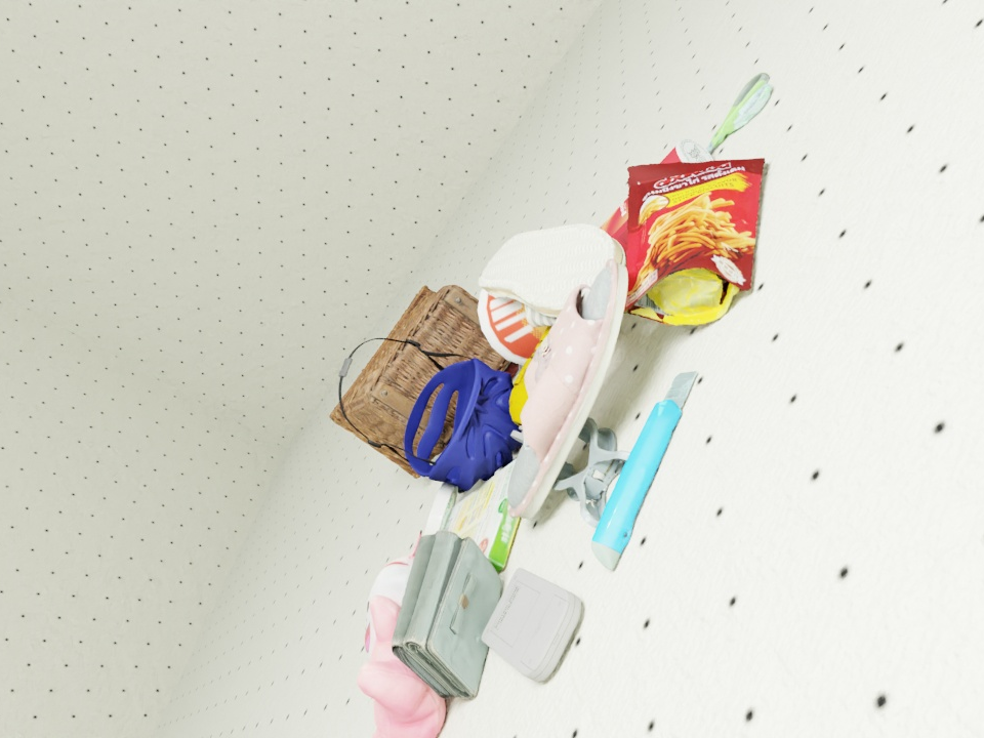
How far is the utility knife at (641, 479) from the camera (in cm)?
77.2
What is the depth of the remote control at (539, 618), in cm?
79.7
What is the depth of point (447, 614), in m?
0.837
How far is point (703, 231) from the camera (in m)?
0.846
